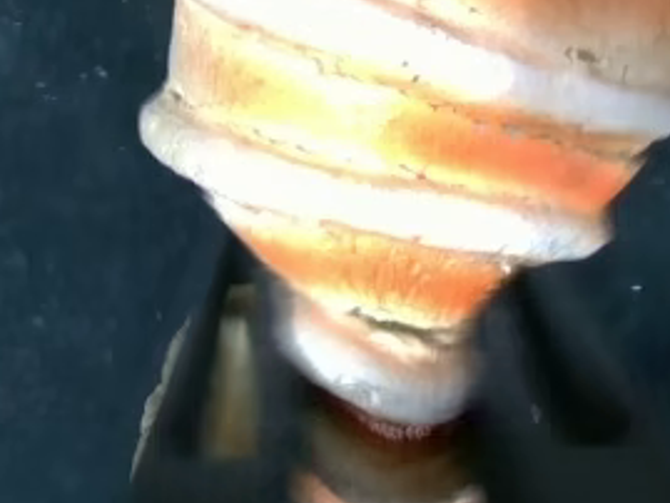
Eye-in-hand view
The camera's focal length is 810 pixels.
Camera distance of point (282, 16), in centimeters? 6.7
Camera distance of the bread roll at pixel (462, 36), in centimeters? 6.7
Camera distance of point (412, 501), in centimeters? 9.9
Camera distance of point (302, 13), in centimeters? 6.7
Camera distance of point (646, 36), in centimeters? 7.5
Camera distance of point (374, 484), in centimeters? 9.6
